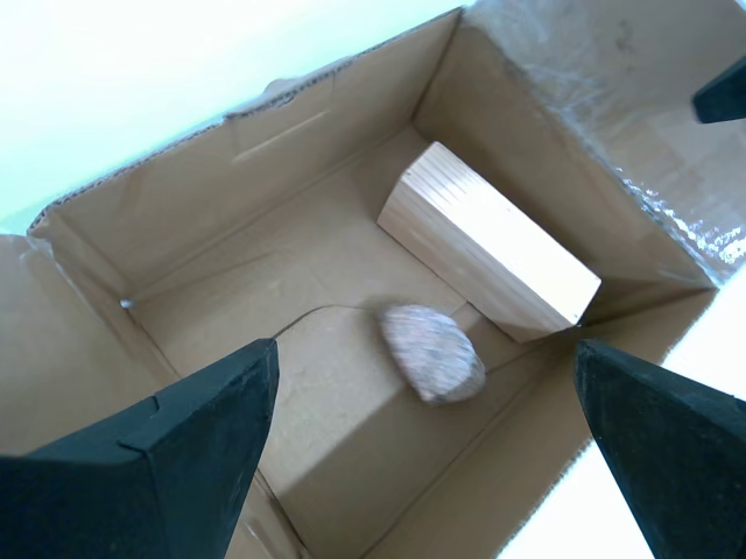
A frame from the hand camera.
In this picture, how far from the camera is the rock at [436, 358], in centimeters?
I'd say 26.3 centimeters.
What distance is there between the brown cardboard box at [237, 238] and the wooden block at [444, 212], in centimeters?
It comes to 13.0 centimeters.
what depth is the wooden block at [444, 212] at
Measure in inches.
Somewhere near 9.8 inches.
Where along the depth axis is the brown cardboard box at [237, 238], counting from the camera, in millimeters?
It's 284 millimeters away.
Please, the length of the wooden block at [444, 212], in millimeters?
124 millimeters, roughly.
